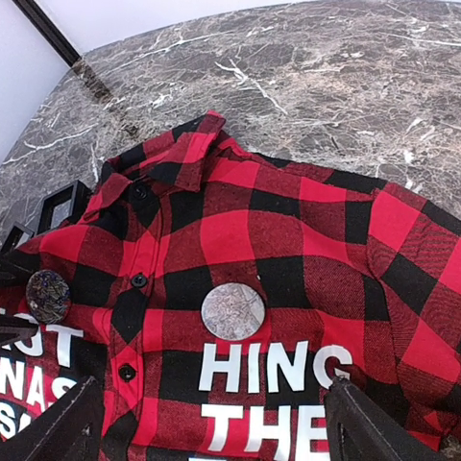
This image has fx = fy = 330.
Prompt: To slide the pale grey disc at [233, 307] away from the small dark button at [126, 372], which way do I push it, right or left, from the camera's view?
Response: right

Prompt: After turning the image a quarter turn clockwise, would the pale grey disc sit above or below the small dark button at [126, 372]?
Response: below

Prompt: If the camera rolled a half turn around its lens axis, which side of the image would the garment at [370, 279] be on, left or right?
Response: left

